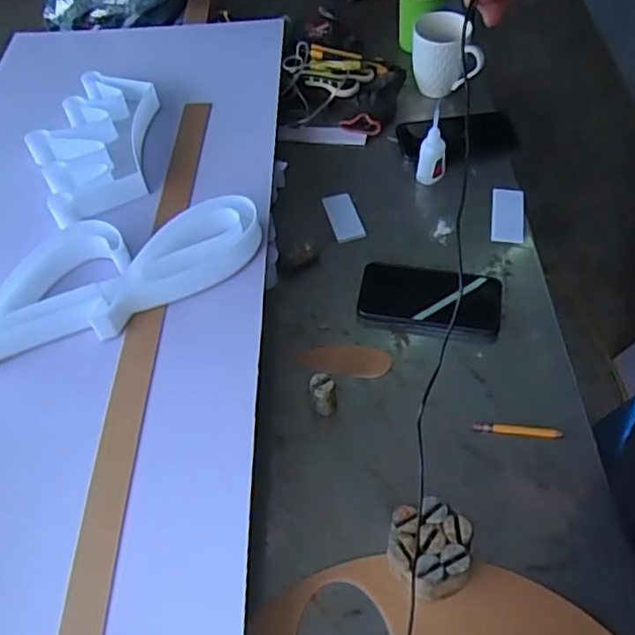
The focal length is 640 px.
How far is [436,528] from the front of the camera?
1.875 ft

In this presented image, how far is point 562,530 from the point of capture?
0.619 m

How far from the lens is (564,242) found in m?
1.710

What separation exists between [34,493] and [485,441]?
463 mm

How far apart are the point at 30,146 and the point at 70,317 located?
297mm

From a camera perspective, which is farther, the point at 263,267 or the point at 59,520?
the point at 263,267

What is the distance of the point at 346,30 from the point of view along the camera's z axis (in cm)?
105.3

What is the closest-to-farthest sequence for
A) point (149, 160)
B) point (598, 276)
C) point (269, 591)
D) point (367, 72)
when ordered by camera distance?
point (269, 591)
point (149, 160)
point (367, 72)
point (598, 276)

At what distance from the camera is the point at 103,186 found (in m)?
0.792

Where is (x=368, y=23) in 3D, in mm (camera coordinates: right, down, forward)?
(94, -541, 1147)

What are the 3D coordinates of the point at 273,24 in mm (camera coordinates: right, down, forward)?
(-71, -478, 1014)

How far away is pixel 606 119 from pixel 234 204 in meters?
1.524

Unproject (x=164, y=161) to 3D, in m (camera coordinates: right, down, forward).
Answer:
(-0.209, -0.213, 0.857)

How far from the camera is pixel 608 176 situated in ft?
5.898

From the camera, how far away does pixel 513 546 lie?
609 millimetres

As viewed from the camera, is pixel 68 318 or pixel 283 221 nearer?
pixel 68 318

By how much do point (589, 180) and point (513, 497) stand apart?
1.416 metres

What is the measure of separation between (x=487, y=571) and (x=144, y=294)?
1.424 ft

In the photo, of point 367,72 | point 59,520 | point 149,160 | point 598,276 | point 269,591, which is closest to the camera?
point 269,591

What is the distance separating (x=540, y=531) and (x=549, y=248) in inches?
47.86

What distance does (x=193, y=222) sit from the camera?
71.8 centimetres

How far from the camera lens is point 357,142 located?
3.041 ft
